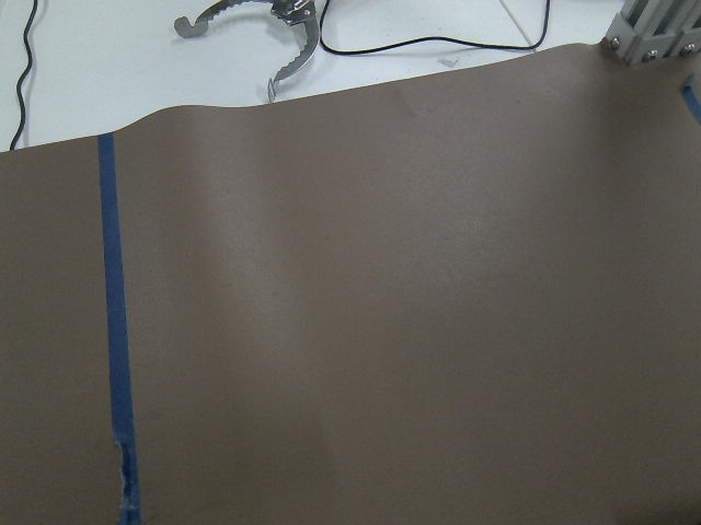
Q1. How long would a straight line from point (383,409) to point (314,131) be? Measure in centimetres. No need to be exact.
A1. About 19 centimetres.

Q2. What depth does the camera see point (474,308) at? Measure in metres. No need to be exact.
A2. About 0.28 metres.

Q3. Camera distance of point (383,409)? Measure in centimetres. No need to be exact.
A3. About 25 centimetres.

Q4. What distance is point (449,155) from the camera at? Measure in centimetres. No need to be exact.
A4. About 33 centimetres.

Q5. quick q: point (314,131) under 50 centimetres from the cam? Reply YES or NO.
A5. YES.

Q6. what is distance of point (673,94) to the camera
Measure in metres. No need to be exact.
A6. About 0.36 metres.

